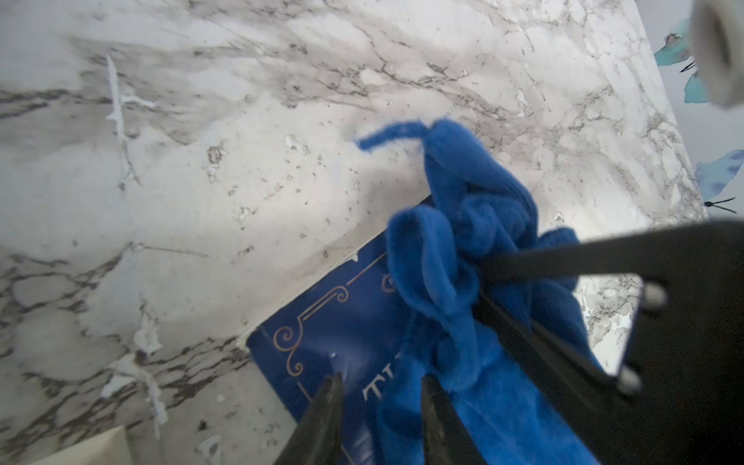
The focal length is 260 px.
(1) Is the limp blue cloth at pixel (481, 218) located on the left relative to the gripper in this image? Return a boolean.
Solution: false
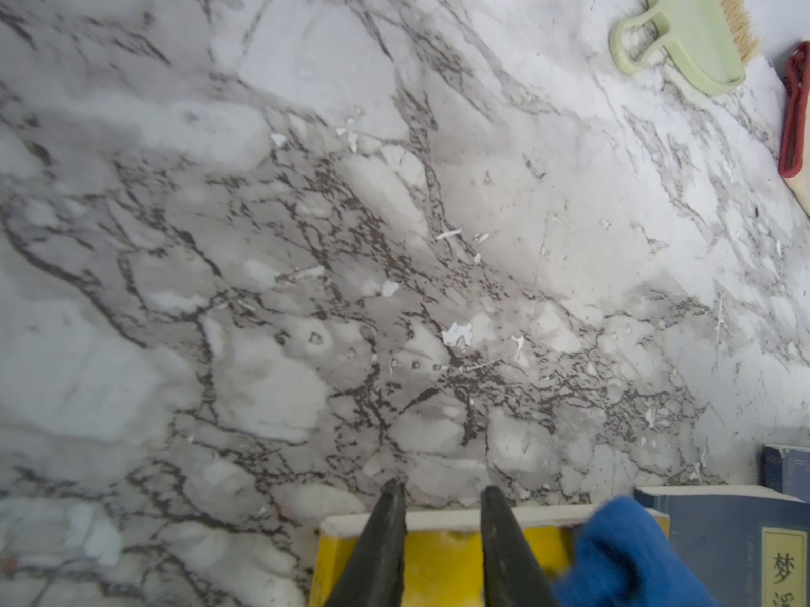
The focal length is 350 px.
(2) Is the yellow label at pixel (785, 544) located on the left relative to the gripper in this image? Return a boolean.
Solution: false
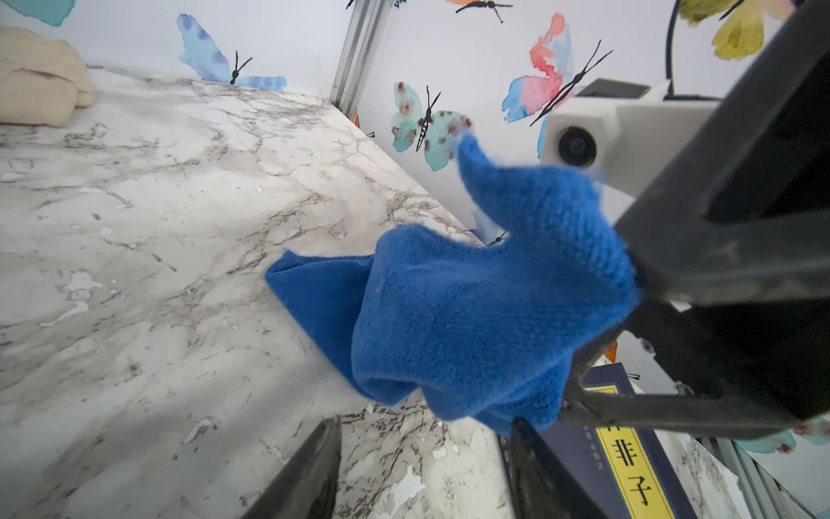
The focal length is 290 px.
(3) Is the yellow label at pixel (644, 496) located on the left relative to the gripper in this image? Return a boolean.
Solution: false
